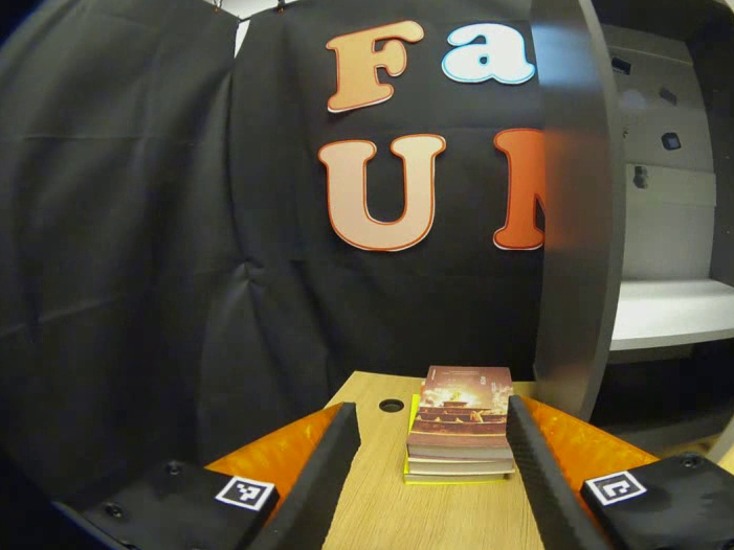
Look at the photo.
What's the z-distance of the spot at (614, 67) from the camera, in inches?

Roughly 15.6 in.

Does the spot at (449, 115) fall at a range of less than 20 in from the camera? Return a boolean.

false

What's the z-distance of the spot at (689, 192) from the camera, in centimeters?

The spot at (689, 192) sits about 40.8 cm away.

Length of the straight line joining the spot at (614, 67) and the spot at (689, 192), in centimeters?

About 32.7 cm, straight-line.

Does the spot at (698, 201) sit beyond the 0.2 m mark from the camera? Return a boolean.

true

